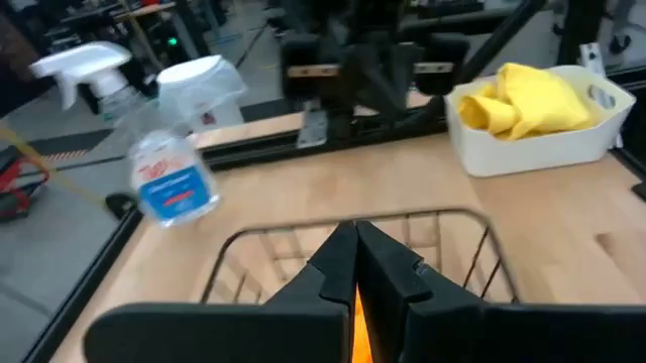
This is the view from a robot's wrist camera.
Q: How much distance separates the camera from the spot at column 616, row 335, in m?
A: Somewhere near 0.034 m.
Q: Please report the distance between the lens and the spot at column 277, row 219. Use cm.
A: The depth is 49.9 cm.
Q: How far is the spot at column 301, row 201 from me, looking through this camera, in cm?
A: Looks like 51.5 cm.
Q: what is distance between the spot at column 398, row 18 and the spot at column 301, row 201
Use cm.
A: roughly 29.6 cm
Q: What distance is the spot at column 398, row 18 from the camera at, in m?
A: About 0.306 m from the camera.
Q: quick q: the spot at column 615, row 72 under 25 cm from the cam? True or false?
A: False
